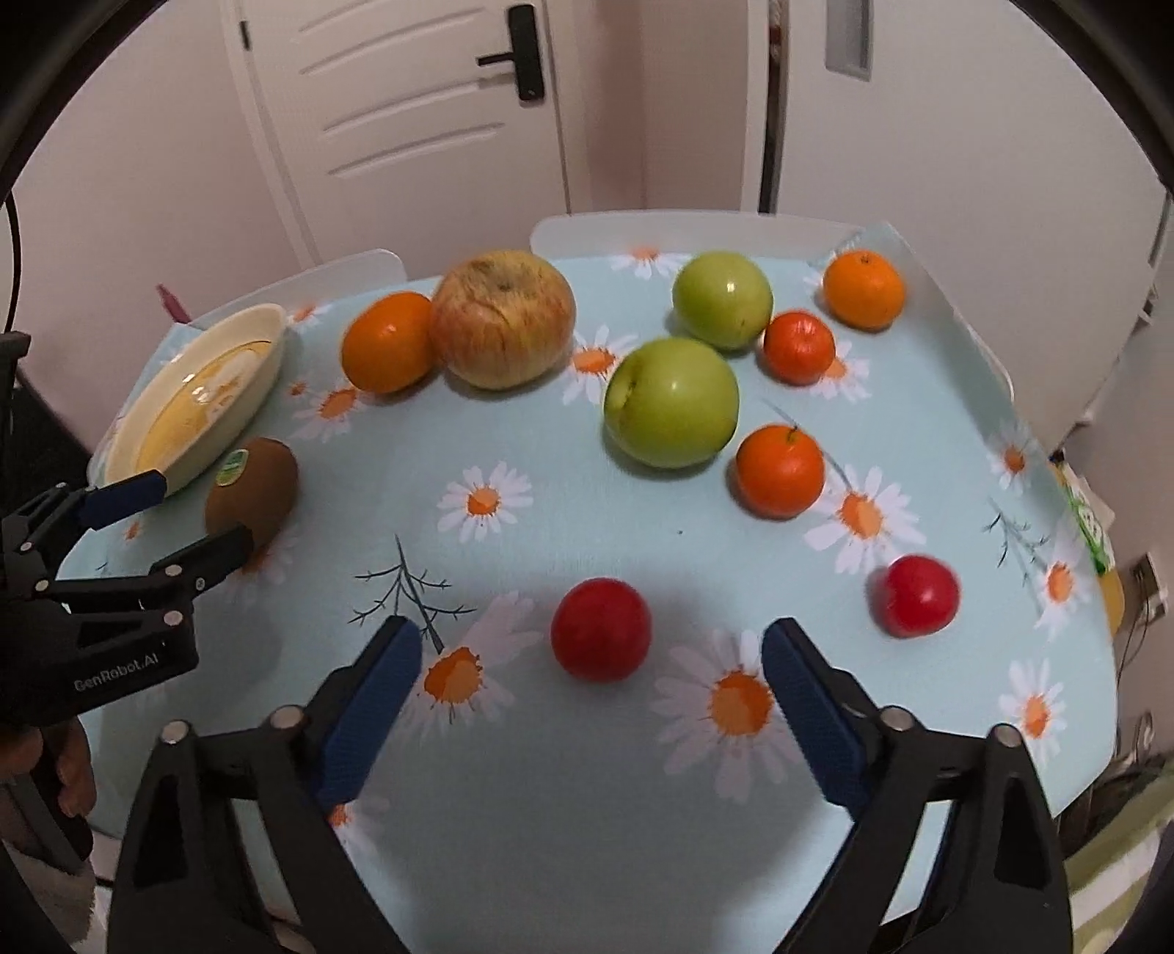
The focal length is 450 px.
<question>distance camera the small red fruit located at [601, 630]
Give it in centimetres. Tell me briefly.</question>
<answer>Looks like 12 centimeters.</answer>
<question>How far is the small red fruit located at [601, 630] to the kiwi located at [254, 488], in centimetres? Tell me briefly.</question>
<answer>roughly 16 centimeters</answer>
<question>Width of the small red fruit located at [601, 630] please. Give it in centimetres. Answer in a sentence.</question>
<answer>I'd put it at 3 centimeters.</answer>
